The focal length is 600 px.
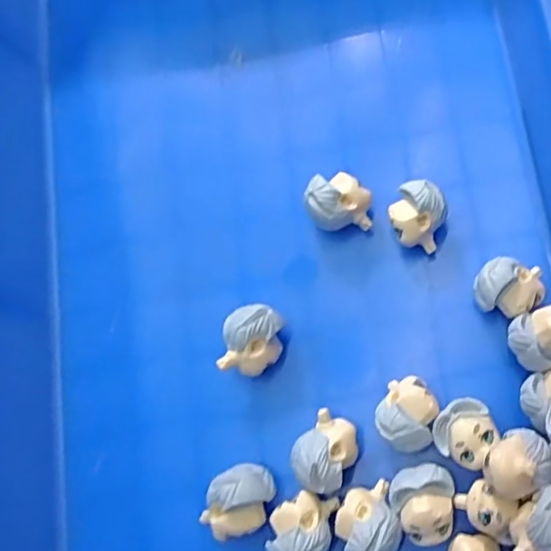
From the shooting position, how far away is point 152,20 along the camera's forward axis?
32.3cm

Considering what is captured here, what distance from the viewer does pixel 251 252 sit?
276mm

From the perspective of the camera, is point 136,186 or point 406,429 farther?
point 136,186

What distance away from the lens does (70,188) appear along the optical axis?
1.010ft

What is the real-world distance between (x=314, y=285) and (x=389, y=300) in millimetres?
34

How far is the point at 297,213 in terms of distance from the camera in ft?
0.90

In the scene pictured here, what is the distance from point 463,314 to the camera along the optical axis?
244 mm

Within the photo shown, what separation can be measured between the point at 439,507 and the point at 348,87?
18.7 cm

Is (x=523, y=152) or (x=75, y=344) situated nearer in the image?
(x=523, y=152)

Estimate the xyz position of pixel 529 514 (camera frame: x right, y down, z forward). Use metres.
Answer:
(0.085, 0.080, 0.182)

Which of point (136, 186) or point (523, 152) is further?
point (136, 186)

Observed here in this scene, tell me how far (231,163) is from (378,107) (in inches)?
2.83

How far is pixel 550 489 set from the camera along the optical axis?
0.18 metres

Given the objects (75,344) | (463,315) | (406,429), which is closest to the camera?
(406,429)

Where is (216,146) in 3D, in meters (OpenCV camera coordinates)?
(-0.022, -0.059, 0.293)

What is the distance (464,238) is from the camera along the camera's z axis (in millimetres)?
252

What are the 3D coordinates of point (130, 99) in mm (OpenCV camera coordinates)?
(-61, -82, 311)

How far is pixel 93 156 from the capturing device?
0.31m

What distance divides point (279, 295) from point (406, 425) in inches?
3.32

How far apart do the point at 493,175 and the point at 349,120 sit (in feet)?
0.23

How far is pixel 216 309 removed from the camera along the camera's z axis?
0.899 ft

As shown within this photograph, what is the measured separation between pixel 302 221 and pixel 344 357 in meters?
0.06

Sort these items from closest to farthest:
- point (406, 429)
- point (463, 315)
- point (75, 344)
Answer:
1. point (406, 429)
2. point (463, 315)
3. point (75, 344)
